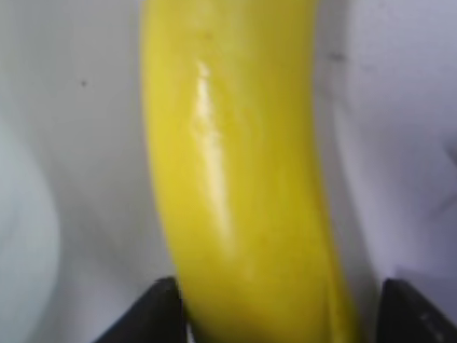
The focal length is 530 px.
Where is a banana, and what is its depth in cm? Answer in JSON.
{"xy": [247, 173], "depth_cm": 9.9}
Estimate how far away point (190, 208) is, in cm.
10.2
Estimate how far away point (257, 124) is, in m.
0.099
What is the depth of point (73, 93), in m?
0.135
